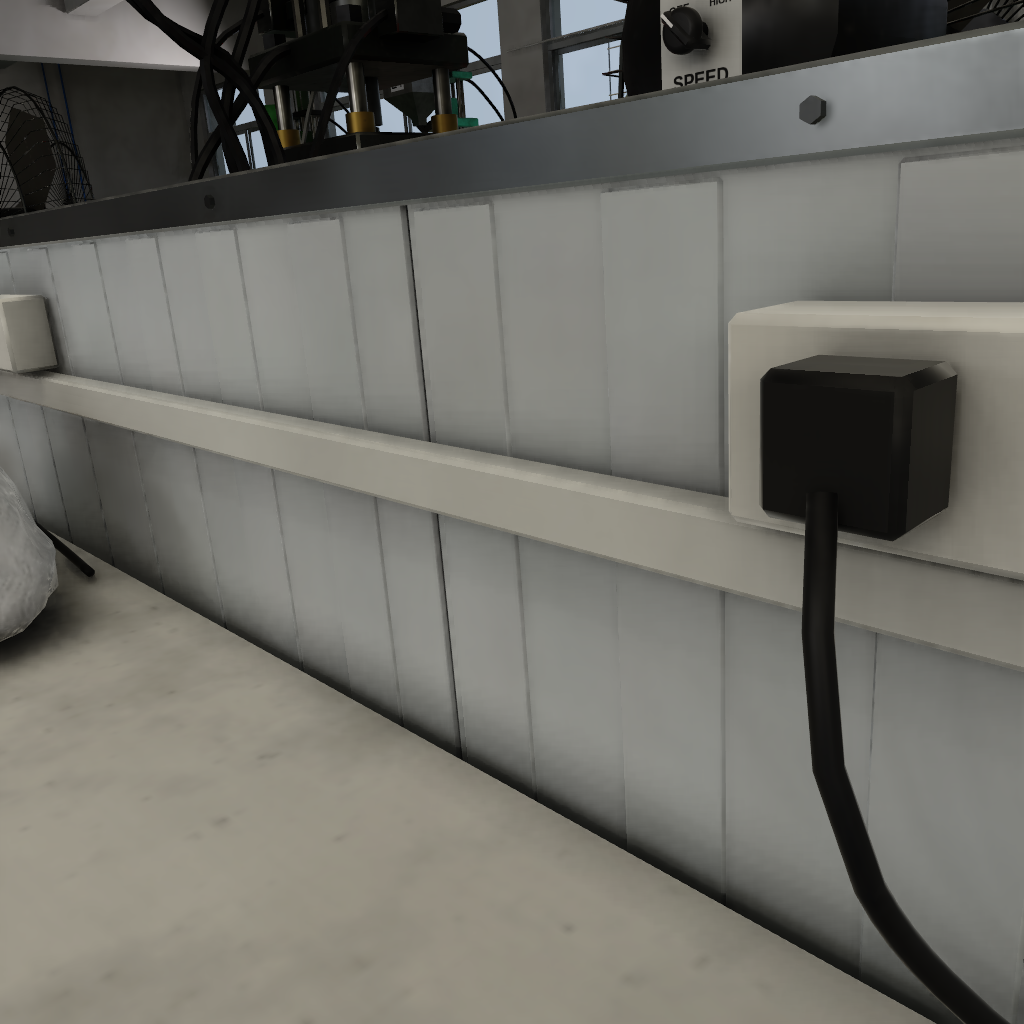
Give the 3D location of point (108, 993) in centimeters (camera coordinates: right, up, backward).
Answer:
(-15.5, -18.5, -35.5)

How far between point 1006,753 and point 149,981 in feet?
1.054

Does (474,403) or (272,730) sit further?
(272,730)

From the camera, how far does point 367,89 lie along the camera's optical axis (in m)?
2.090

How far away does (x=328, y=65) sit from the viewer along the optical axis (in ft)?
6.284

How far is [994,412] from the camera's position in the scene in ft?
0.740

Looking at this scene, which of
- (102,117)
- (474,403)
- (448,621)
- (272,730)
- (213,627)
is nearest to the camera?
(474,403)

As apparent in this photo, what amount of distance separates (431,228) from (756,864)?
30.9 cm

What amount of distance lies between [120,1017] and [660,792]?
0.229 metres

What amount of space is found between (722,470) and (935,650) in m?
0.094

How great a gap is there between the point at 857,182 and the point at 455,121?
77.95 inches

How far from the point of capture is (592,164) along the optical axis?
346 mm

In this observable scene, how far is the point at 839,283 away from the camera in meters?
0.291

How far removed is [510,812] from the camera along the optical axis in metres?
0.446

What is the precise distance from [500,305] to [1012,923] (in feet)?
0.980

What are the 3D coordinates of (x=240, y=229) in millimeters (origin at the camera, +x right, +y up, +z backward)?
(-162, 168, -552)

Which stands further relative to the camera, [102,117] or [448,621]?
[102,117]

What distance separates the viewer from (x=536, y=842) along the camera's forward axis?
0.423 m

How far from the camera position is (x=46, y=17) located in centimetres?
839.0

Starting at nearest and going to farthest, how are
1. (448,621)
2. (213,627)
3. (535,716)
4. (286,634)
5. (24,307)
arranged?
1. (535,716)
2. (448,621)
3. (286,634)
4. (213,627)
5. (24,307)

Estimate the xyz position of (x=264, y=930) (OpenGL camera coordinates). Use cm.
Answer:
(-10.2, -17.2, -38.2)

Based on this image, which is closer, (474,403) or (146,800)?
(474,403)

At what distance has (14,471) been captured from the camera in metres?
1.061
